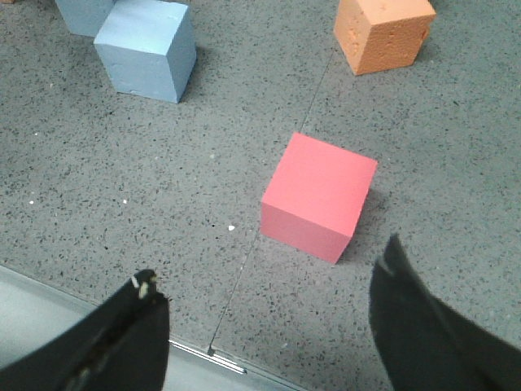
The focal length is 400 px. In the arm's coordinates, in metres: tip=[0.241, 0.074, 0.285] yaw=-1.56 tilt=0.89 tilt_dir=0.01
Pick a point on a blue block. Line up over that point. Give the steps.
Blue block: at (143, 42)
Going straight down, the gripper lands at: (269, 368)
Error right in the image: about -0.094 m
Error up in the image: about 0.232 m
Image right, in the arm's axes = (cos(yaw), sin(yaw)) = (cos(-1.56), sin(-1.56)) = (0.011, -1.000)
Image up, in the arm's axes = (-sin(yaw), cos(yaw)) = (1.000, 0.011)
Move = error right * image right + error up * image up = -0.094 * (0.011, -1.000) + 0.232 * (1.000, 0.011) = (0.231, 0.097) m
Goal = tip + move = (0.241, 0.074) + (0.231, 0.097) = (0.472, 0.171) m
Length of the move = sqrt(0.231^2 + 0.097^2) = 0.251 m
Lined up already (within 0.02 m)? 0.251 >= 0.02, so no
